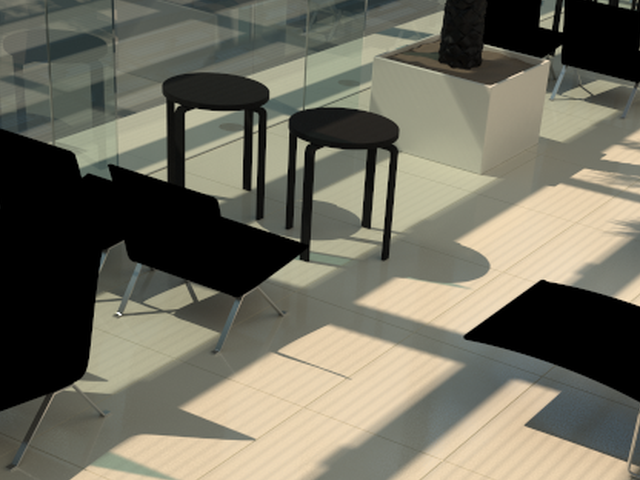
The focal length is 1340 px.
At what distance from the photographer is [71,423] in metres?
6.59

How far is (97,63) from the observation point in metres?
8.52

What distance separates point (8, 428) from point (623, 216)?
4996 mm

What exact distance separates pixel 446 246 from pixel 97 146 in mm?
2280

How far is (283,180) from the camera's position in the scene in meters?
9.88

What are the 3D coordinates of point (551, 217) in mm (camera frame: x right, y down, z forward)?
(1623, -152, 9605)

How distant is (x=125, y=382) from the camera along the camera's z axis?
23.0 ft

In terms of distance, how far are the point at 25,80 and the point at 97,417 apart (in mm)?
2701

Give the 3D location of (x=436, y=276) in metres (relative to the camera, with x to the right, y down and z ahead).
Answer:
(0.72, 0.23, 8.53)

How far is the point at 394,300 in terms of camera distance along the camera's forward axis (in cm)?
815

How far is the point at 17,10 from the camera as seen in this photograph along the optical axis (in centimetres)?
842

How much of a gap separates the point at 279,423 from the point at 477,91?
4161 mm

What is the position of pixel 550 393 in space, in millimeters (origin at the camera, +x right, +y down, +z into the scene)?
(1236, 806, 7190)

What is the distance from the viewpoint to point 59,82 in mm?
8735

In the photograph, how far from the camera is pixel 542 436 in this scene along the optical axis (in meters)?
6.76

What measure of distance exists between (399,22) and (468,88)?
2248mm

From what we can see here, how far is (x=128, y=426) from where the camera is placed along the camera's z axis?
6.59m
